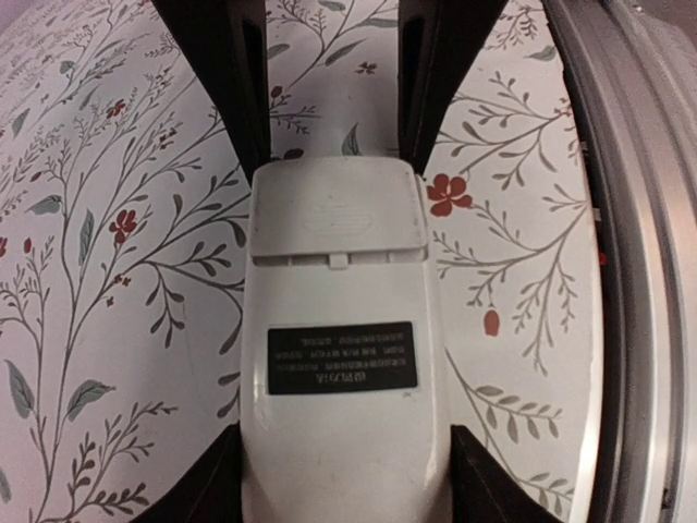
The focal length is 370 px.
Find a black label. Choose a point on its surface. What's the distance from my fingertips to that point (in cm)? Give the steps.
Where the fingertips would meet: pixel (346, 444), depth ≈ 9.4 cm
Black label: pixel (352, 359), depth ≈ 8.8 cm
Ahead = object depth - fingertip depth = 8.8 - 9.4 = -0.6 cm
Right of the fingertips ≈ 0.1 cm
Down from the fingertips ≈ -2.7 cm
Distance = sqrt(ahead^2 + right^2 + down^2) = sqrt((-0.6)^2 + 0.1^2 + (-2.7)^2) = 2.8 cm
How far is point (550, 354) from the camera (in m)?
0.10
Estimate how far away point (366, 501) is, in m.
0.07
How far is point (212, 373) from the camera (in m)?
0.11
